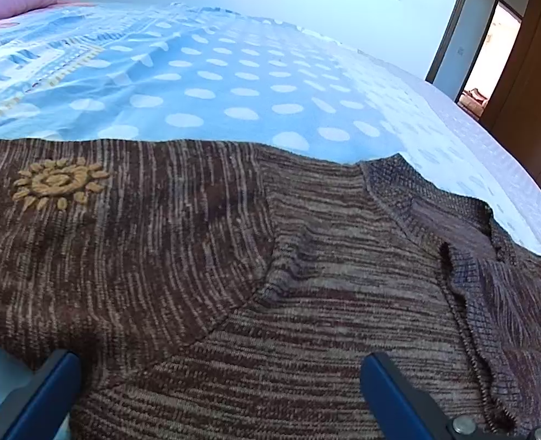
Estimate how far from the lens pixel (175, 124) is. 9.7 inches.
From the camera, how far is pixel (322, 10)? 70.8 inches.
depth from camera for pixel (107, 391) 3.4 inches.
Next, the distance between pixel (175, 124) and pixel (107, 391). 8.1 inches.
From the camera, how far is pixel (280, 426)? 3.8 inches.
